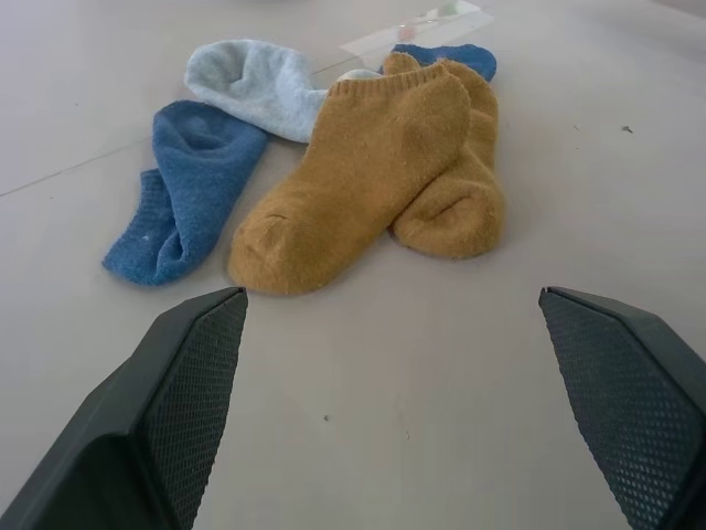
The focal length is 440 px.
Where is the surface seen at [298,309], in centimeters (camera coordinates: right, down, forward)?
(-2.7, 2.0, 21.0)

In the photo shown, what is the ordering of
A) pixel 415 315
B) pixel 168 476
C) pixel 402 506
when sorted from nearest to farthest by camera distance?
pixel 168 476 → pixel 402 506 → pixel 415 315

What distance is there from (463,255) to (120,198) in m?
0.201

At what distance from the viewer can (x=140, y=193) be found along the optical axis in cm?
25.8

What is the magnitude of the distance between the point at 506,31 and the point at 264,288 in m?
0.369

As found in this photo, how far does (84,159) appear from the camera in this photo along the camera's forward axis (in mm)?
278

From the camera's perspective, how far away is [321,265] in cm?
21.8

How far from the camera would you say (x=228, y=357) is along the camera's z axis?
0.089 m

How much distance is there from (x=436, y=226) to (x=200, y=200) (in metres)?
0.127

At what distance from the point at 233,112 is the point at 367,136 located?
106mm

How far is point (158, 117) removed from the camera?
0.866 feet

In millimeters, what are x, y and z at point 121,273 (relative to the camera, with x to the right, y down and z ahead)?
(-113, 3, 210)

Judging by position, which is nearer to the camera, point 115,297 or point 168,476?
point 168,476

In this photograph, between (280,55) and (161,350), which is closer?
(161,350)

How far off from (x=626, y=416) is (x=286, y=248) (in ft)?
0.527

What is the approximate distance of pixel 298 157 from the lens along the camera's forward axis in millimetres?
283

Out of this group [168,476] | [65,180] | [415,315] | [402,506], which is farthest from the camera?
[65,180]

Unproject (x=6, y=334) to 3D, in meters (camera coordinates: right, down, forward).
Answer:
(-0.162, 0.031, 0.199)

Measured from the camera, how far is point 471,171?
0.801ft

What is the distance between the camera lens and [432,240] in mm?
230

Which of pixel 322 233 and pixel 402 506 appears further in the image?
pixel 322 233

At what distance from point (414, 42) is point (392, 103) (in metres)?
0.188

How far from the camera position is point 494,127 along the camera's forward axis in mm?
289
